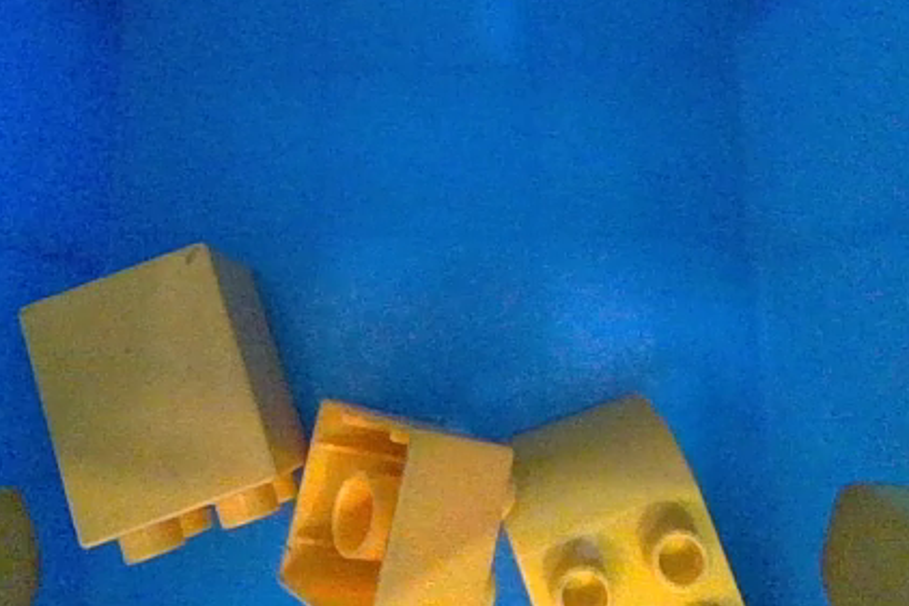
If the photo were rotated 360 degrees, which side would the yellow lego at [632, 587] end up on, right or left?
right

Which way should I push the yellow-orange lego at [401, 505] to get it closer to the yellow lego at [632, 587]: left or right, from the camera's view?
right

